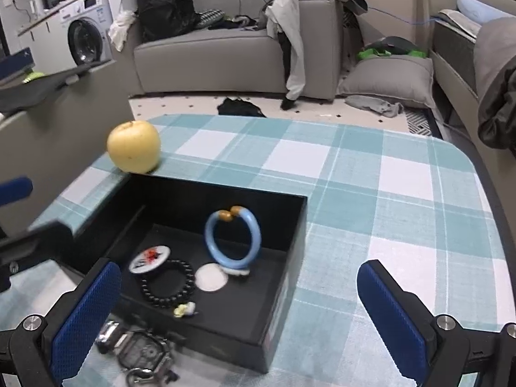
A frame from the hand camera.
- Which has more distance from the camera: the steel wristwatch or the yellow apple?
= yellow apple
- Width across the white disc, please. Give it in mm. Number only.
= 27
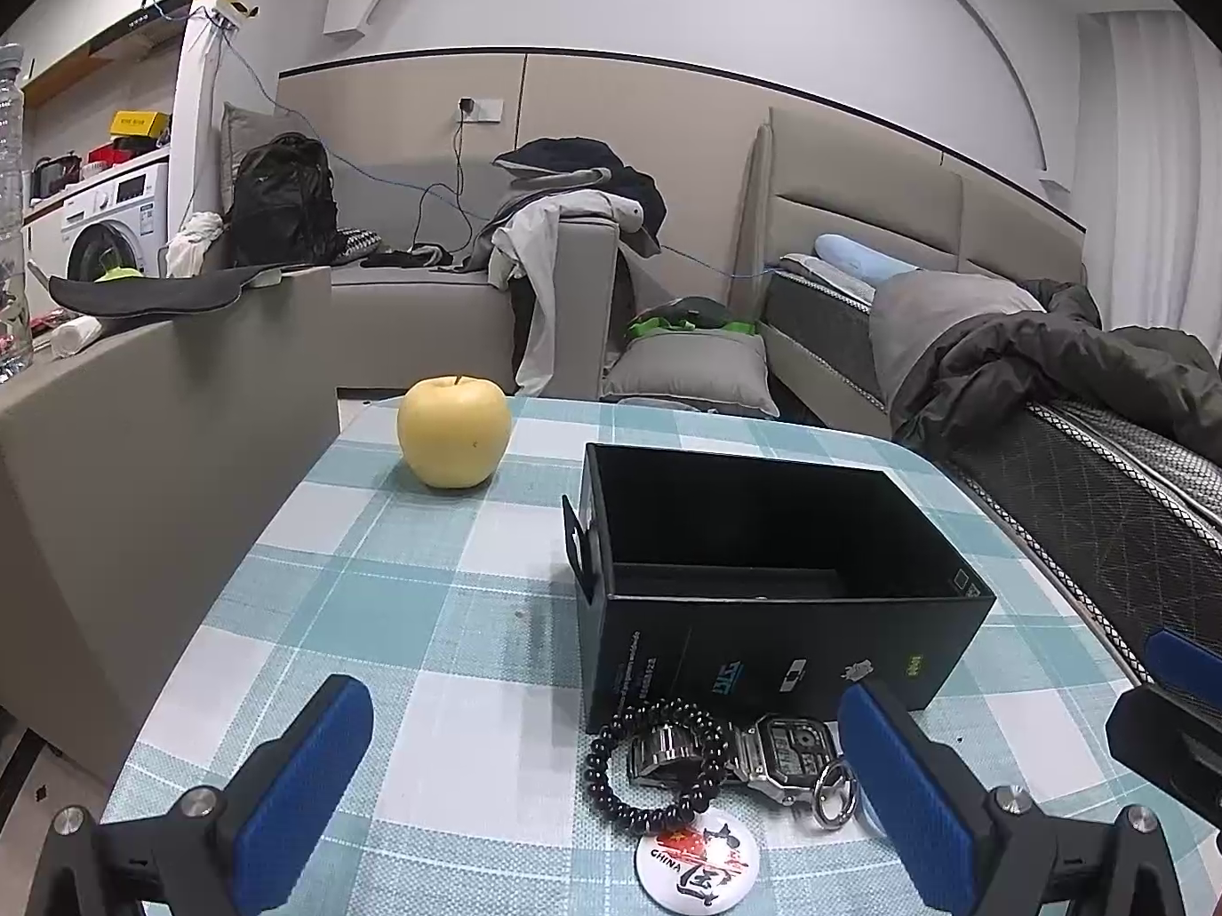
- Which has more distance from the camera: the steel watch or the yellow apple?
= yellow apple
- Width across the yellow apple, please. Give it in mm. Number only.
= 73
